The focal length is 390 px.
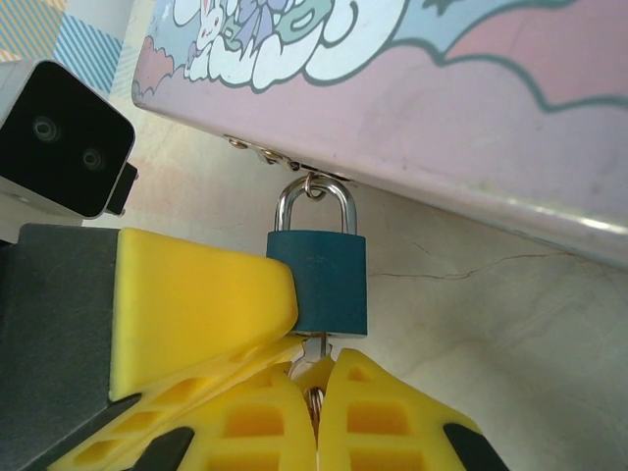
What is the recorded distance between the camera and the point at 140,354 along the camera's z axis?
67 mm

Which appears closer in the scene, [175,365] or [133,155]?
[175,365]

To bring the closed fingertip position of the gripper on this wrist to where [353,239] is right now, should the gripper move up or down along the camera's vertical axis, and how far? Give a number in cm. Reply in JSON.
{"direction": "up", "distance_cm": 3.4}

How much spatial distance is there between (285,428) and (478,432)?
3.1 centimetres

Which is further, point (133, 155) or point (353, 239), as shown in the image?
point (133, 155)

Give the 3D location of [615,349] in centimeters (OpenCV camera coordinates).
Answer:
(6.7, 2.5, 8.4)

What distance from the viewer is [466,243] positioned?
0.374ft

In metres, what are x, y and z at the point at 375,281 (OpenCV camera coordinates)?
(0.023, 0.016, 0.136)

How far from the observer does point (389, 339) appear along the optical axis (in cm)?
12.8

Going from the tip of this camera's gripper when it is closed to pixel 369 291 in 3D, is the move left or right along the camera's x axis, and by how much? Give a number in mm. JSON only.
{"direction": "right", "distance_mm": 20}

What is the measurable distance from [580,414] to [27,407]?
4.48 inches

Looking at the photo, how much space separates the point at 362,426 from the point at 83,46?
2.349 feet

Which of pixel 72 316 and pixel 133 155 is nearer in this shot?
pixel 72 316

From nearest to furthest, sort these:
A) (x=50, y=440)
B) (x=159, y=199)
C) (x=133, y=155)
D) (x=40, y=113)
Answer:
(x=50, y=440)
(x=40, y=113)
(x=159, y=199)
(x=133, y=155)

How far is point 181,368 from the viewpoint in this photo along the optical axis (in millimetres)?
69

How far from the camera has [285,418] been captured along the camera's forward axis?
0.07 meters

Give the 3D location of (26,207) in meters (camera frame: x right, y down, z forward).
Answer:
(-0.101, -0.010, 0.136)

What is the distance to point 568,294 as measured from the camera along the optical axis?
0.09 metres

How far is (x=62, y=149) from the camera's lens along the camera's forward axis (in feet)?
0.42

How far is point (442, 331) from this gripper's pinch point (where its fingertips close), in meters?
0.04

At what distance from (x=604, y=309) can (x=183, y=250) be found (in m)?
0.09

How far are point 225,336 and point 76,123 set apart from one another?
0.10m

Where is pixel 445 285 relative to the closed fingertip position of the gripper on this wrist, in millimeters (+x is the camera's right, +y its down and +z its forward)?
(40, -21, 23)

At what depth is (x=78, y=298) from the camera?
75 mm

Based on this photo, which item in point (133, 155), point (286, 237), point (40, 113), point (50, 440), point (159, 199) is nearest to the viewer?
point (50, 440)

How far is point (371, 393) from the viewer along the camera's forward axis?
7.4 cm

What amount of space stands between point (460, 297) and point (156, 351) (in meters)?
0.08
